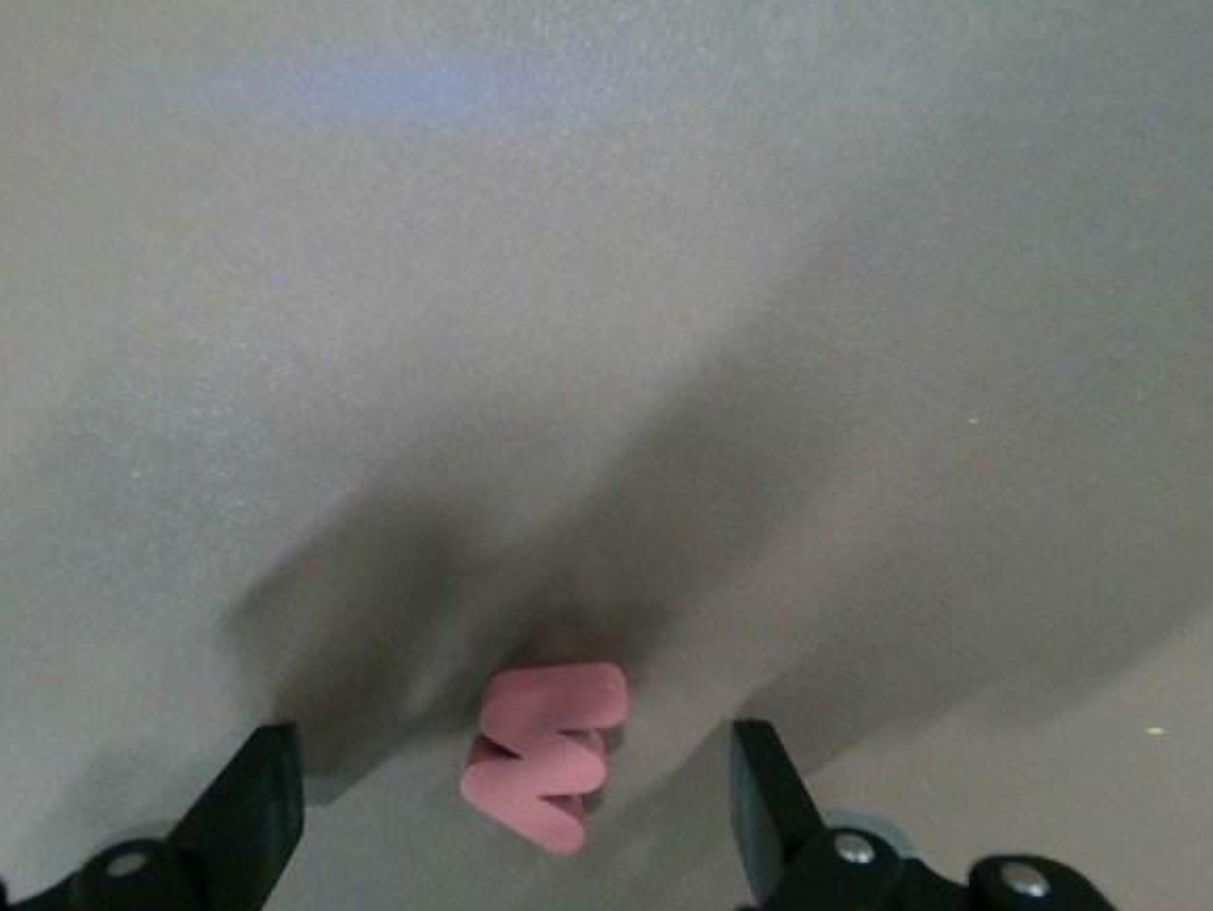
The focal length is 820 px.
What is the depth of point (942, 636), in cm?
14.5
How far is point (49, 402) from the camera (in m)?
0.132
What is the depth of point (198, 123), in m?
0.120
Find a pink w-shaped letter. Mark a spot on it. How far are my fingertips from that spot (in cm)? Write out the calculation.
Where the fingertips would meet: at (516, 741), depth ≈ 16.4 cm
Pink w-shaped letter: at (535, 762), depth ≈ 14.0 cm
Ahead = object depth − fingertip depth = 14.0 − 16.4 = -2.4 cm
Right of the fingertips ≈ 0.5 cm
Down from the fingertips ≈ -0.5 cm
Straight-line distance = √(ahead² + right² + down²) = √((-2.4)² + 0.5² + (-0.5)²) = 2.5 cm
